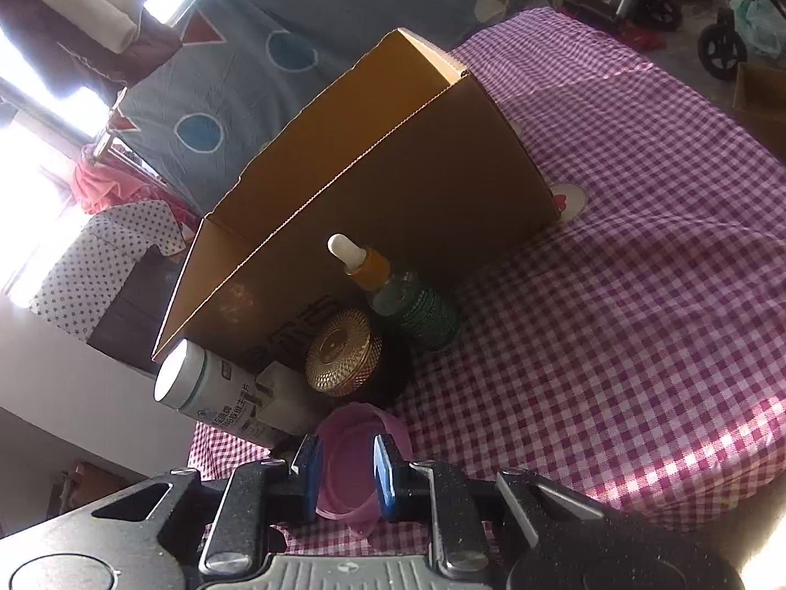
To bring the white pill bottle at (x=204, y=383) into the middle of the view after focusing on the gold round jar, should I tell the operator to pan left or right?

Left

If the white pill bottle at (x=204, y=383) were shoved straight away from the dropper bottle at (x=407, y=296), which way would it slide in the camera's view, right or left?

Left

To pass between the white charger plug and the dropper bottle at (x=407, y=296) without going around either, which side of the dropper bottle at (x=407, y=296) should the fingers skim past, right or left?

Left

